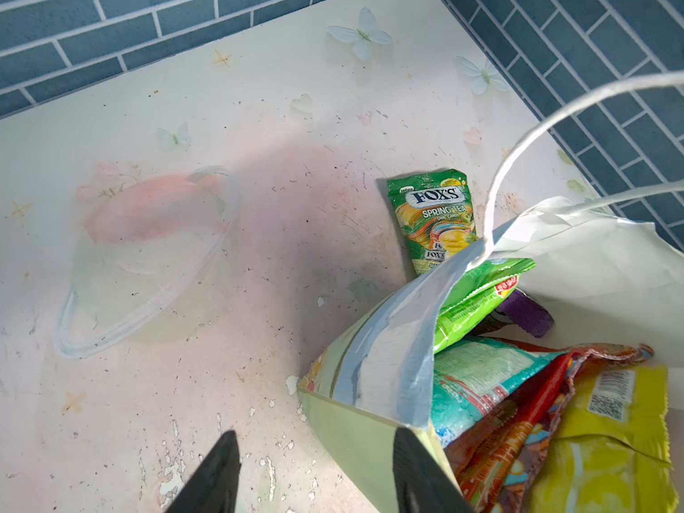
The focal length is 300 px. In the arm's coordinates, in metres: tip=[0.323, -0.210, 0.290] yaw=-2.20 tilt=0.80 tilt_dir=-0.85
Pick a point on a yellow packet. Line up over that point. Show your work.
Yellow packet: at (607, 469)
Going straight down, the gripper lands at: (265, 382)
Gap right in the picture ≈ 0.192 m
Gap up in the picture ≈ -0.037 m
Picture right, in the arm's axes = (cos(yaw), sin(yaw)) = (cos(-2.20), sin(-2.20)) = (-0.589, -0.808)
Picture up, in the arm's axes = (-sin(yaw), cos(yaw)) = (0.808, -0.589)
Move = gap right × picture right + gap up × picture up = 0.192 × (-0.589, -0.808) + (-0.037) × (0.808, -0.589) = (-0.143, -0.133) m
Goal = tip + move = (0.323, -0.210) + (-0.143, -0.133) = (0.180, -0.343) m
Length of the move = √((-0.143)² + (-0.133)²) = 0.195 m
Lined up before moving (within 0.02 m)? 0.195 ≥ 0.02, so no
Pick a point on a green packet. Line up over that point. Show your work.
Green packet: at (430, 198)
Going straight down, the gripper lands at: (265, 382)
Gap right in the picture ≈ 0.218 m
Gap up in the picture ≈ 0.228 m
Picture right, in the arm's axes = (cos(yaw), sin(yaw)) = (cos(-2.20), sin(-2.20)) = (-0.589, -0.808)
Picture up, in the arm's axes = (-sin(yaw), cos(yaw)) = (0.808, -0.589)
Move = gap right × picture right + gap up × picture up = 0.218 × (-0.589, -0.808) + 0.228 × (0.808, -0.589) = (0.056, -0.310) m
Goal = tip + move = (0.323, -0.210) + (0.056, -0.310) = (0.379, -0.520) m
Length of the move = √(0.056² + (-0.310)²) = 0.315 m
Lined up before moving (within 0.02 m)? 0.315 ≥ 0.02, so no
